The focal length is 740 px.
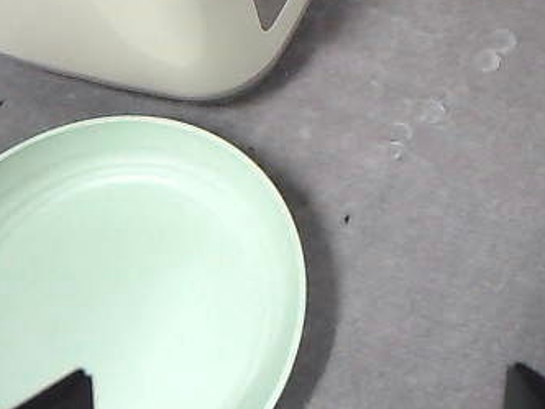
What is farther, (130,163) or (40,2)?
(130,163)

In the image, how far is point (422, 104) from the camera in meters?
0.389

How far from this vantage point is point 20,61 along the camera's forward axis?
45.2 cm

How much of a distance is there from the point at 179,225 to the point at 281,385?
4.29 inches

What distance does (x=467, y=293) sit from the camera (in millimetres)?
338

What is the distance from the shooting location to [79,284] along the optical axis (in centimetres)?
37.1

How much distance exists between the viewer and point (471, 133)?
37.6cm

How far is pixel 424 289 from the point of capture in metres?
0.343

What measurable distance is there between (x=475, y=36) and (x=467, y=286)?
5.75 inches

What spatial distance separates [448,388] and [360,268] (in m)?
0.069

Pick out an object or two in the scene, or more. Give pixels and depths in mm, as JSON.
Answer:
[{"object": "plate", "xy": [91, 316], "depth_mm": 362}]

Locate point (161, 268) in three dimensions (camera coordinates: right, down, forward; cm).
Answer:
(-5.5, 3.2, 36.8)

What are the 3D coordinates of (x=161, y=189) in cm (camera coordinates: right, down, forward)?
(-5.8, -0.8, 38.8)

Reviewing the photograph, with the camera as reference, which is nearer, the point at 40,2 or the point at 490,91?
the point at 40,2

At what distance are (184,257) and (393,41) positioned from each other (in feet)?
0.547

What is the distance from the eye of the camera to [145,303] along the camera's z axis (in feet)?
1.184

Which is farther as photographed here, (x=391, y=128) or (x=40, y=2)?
(x=391, y=128)

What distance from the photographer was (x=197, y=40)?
0.350 m
